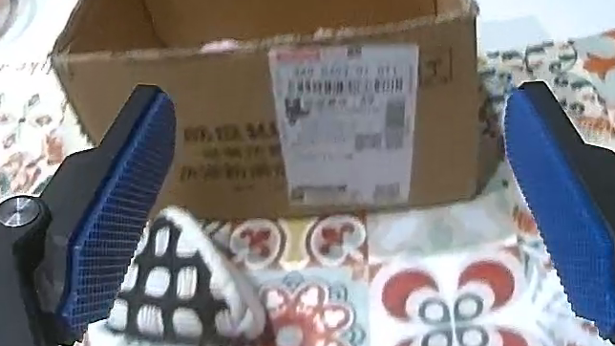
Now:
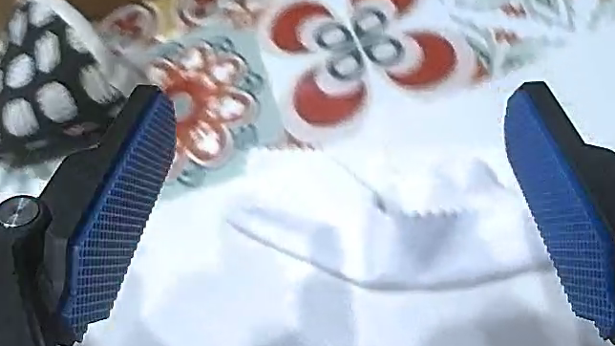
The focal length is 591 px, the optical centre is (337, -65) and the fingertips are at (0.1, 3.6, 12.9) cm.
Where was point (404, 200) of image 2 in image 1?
out of view
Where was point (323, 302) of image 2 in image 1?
out of view
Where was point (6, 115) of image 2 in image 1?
[137, 312]
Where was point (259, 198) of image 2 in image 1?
out of view
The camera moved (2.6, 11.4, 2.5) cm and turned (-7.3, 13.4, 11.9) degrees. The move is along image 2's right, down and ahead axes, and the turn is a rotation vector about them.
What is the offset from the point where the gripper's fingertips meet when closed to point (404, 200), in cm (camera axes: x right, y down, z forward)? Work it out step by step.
Match in image 1: out of view, so can't triangulate
Depth by eye ≈ 20.7 cm
Right of the camera ≈ 2.5 cm
Down from the camera ≈ 10.1 cm
From the fingertips = (right, down, depth) − fingertips = (2.5, 10.1, 20.7) − (0.1, 3.6, 12.9) = (2.4, 6.5, 7.8) cm
Between the fingers? no
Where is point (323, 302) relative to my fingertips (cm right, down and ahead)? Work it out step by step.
Match in image 1: out of view, so can't triangulate
Depth by eye ≈ 17.9 cm
Right of the camera ≈ -0.5 cm
Down from the camera ≈ 12.9 cm
From the fingertips = (right, down, depth) − fingertips = (-0.5, 12.9, 17.9) − (0.1, 3.6, 12.9) = (-0.6, 9.3, 5.0) cm
Between the fingers? no
